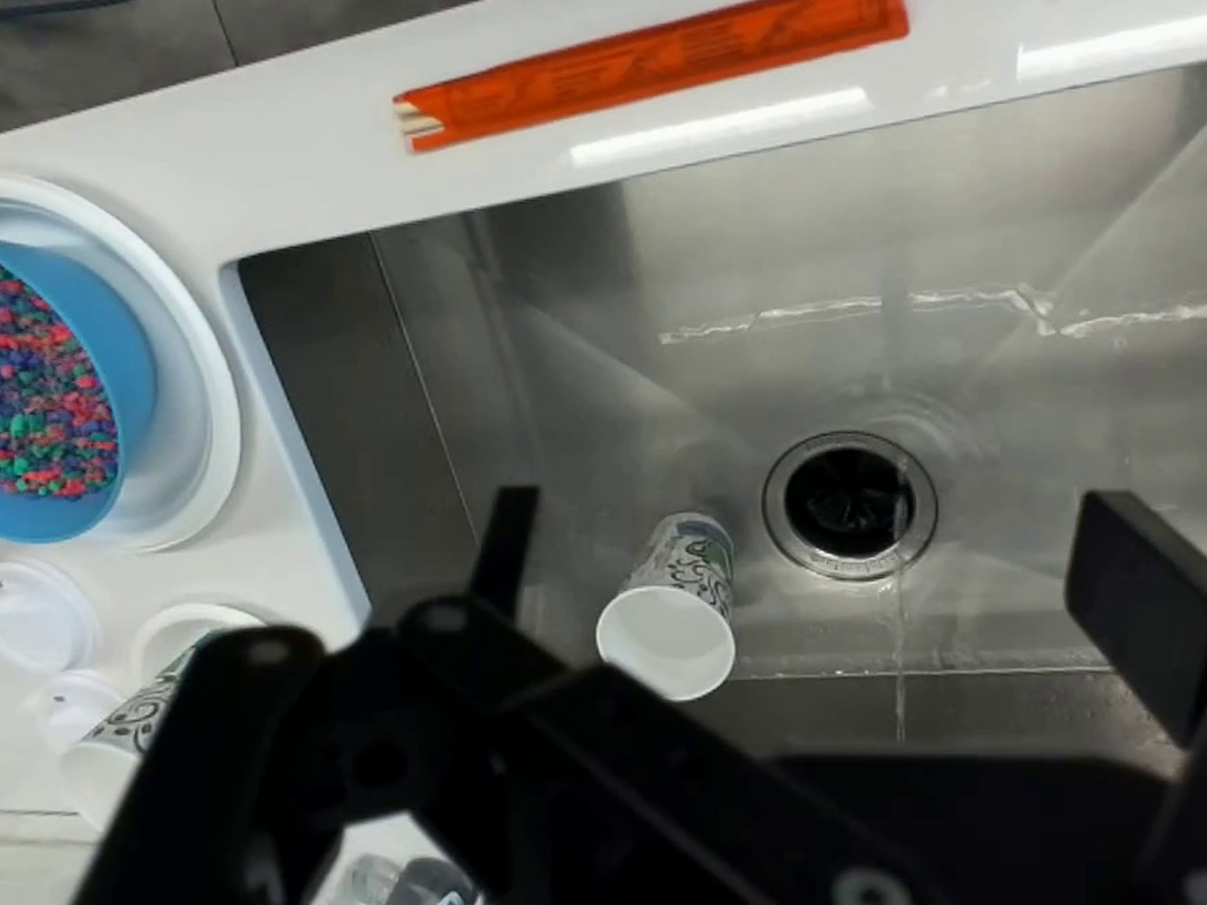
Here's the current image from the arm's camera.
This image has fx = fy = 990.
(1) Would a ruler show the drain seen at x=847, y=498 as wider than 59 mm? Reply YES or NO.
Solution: YES
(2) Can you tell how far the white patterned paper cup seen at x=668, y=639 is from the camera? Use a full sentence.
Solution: The distance from the camera to the white patterned paper cup seen at x=668, y=639 is 633 mm.
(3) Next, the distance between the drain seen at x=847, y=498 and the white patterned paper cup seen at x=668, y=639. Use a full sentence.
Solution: The direct distance between the drain seen at x=847, y=498 and the white patterned paper cup seen at x=668, y=639 works out to 157 mm.
